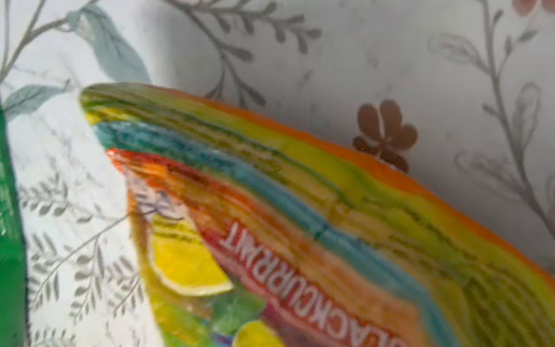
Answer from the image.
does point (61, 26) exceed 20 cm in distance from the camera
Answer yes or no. No
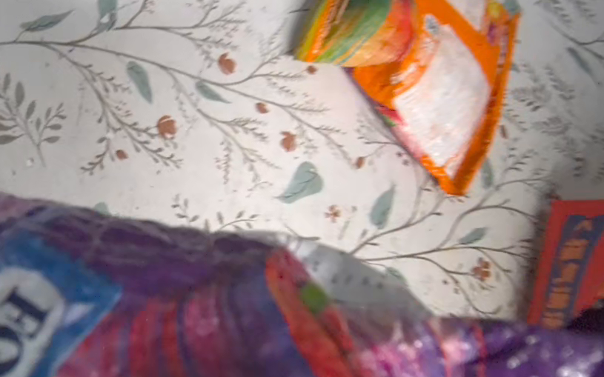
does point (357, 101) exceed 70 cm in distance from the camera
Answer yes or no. No
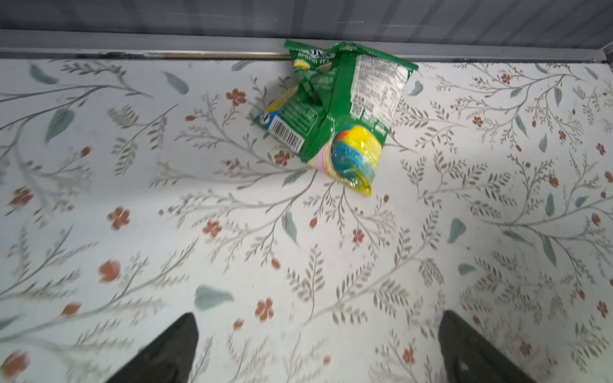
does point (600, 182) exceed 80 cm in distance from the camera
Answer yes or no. No
